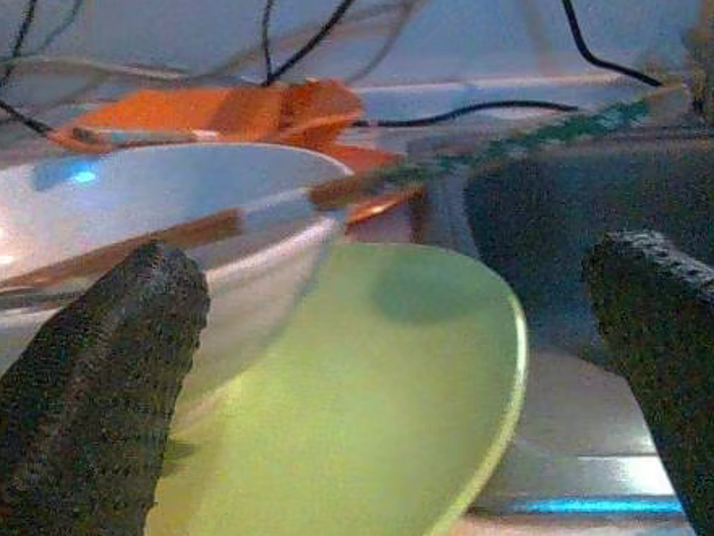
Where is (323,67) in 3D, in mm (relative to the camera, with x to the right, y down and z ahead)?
(-30, -179, 575)

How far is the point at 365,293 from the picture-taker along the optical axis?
0.261 meters

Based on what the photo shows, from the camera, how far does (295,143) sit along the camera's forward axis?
33.8 centimetres

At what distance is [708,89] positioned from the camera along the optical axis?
0.527 meters

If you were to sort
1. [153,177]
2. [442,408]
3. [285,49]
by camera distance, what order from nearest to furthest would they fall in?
[442,408] < [153,177] < [285,49]

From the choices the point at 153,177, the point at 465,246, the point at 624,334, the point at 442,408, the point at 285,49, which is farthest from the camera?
the point at 285,49

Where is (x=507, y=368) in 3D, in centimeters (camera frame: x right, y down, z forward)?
(4.6, 3.1, 20.5)

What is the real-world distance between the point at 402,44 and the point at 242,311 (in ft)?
1.506

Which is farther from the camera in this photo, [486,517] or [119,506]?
[486,517]

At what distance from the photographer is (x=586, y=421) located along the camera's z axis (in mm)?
202

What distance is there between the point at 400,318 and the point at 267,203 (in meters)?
0.082

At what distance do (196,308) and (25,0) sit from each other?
580 mm

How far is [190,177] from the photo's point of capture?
25.4 cm

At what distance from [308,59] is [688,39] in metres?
0.306

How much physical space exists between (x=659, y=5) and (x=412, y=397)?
473mm

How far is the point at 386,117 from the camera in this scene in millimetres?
581

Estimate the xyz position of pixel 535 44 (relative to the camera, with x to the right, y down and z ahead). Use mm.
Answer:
(153, -192, 553)

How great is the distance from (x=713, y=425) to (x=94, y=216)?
22.2 centimetres

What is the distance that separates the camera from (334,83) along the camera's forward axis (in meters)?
0.451

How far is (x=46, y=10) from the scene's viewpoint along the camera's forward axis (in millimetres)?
560

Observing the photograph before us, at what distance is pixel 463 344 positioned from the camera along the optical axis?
0.222 meters

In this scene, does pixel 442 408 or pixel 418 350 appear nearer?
pixel 442 408

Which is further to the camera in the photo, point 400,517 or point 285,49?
point 285,49
